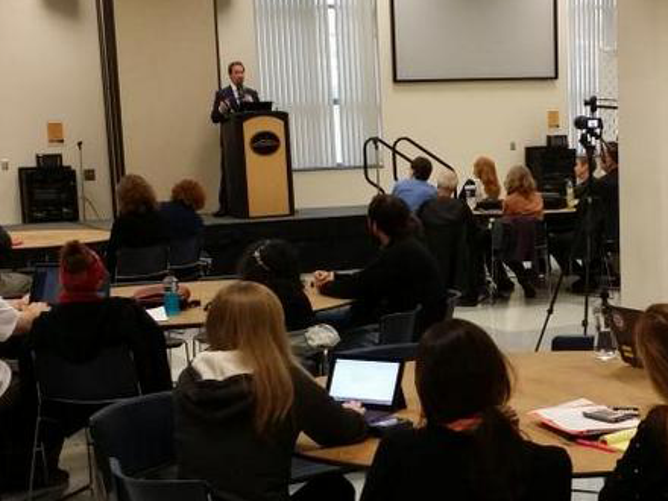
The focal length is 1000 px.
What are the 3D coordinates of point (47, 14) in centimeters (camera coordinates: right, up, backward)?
(-317, 262, -1092)

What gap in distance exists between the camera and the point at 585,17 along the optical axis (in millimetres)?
13256

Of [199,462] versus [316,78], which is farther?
[316,78]

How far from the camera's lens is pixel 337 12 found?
12.0 meters

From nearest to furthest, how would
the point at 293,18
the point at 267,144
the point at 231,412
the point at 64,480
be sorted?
the point at 231,412, the point at 64,480, the point at 267,144, the point at 293,18

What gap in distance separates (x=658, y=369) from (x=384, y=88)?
34.0 ft

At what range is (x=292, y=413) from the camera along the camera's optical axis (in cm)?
260

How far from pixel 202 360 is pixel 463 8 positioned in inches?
414

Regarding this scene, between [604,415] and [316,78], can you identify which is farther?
[316,78]

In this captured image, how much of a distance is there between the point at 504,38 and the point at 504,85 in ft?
1.94

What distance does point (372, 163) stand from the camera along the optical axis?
12.4 m

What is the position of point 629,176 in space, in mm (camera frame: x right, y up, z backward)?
(1858, 464, -6397)

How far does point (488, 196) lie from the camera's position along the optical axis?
969 centimetres

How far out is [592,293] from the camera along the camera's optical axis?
8.91 meters

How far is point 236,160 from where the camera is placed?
9915 mm

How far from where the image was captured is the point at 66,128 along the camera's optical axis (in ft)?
36.4

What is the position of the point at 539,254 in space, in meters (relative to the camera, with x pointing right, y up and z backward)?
(1.75, -0.03, -8.61)

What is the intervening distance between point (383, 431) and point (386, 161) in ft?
32.6

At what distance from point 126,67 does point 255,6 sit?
1.73 meters

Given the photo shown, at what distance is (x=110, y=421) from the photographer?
2.81 metres

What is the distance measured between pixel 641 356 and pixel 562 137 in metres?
11.1

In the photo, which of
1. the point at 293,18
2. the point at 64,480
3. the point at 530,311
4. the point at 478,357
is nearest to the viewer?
the point at 478,357

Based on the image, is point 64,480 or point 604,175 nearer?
point 64,480
